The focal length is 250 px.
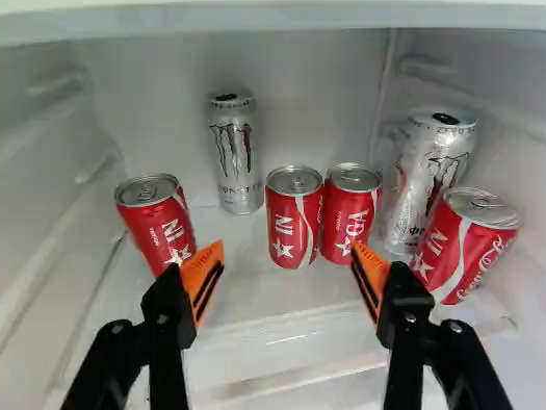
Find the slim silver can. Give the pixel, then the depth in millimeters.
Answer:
(235, 158), 303 millimeters

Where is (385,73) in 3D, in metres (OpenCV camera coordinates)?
(0.151, -0.177, 0.325)

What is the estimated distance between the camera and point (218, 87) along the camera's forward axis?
0.313m

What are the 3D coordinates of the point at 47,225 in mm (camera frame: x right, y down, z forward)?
(-188, 17, 214)

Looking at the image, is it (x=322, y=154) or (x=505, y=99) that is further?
(x=322, y=154)

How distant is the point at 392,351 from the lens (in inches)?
3.95

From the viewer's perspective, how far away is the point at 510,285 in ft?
0.698

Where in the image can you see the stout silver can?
(429, 177)

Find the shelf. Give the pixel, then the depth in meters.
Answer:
(280, 335), 0.225 meters

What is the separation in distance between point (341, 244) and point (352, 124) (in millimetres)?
198

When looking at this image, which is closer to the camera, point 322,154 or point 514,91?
point 514,91

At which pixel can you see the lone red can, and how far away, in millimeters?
(156, 224), 226 millimeters

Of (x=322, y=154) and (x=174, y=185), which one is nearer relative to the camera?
(x=174, y=185)

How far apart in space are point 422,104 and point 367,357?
27.8 cm

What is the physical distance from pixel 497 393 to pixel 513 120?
0.691 feet

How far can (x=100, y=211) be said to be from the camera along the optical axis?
289 mm

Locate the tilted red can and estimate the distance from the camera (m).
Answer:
(467, 248), 0.191 m

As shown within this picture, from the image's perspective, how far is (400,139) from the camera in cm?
23.0

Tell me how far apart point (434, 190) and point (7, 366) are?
0.349 m

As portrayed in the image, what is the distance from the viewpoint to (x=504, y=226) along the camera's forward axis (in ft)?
0.576

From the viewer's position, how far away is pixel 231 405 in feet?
0.605

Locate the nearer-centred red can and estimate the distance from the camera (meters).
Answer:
(294, 222), 0.236 meters

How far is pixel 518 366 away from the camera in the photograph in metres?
0.203
